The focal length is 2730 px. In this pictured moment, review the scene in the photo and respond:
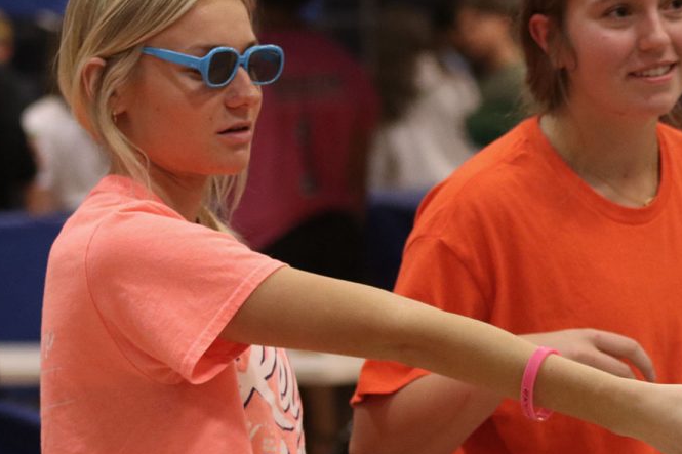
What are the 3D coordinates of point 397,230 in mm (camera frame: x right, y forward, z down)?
(220, 10623, 12)

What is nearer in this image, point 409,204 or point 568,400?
point 568,400

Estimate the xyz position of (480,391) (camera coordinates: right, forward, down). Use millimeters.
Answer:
(219, 4286, 260)

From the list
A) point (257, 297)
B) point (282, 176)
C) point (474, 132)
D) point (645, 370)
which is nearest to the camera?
point (257, 297)

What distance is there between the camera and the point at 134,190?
12.6ft

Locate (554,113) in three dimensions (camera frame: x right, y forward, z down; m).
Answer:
(0.37, 4.79, -0.20)

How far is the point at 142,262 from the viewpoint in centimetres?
353

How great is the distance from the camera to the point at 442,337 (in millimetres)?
3475

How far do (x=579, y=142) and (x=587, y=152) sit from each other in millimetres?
20

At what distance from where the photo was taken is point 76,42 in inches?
158

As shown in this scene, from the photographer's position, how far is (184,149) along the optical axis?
3892 mm

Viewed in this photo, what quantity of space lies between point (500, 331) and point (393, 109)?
31.8 ft

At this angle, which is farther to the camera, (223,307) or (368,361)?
(368,361)

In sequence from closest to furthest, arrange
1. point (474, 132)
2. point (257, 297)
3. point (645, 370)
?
1. point (257, 297)
2. point (645, 370)
3. point (474, 132)

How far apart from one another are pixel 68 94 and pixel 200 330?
2.42ft

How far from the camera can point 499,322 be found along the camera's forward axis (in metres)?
4.48

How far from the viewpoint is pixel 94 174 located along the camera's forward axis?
14632mm

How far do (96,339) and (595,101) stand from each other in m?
1.30

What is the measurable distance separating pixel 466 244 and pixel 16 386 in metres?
7.14

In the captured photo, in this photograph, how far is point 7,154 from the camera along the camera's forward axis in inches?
546

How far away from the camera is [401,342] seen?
11.4 feet

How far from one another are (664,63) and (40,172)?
10245 millimetres

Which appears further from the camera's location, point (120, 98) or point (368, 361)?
point (368, 361)
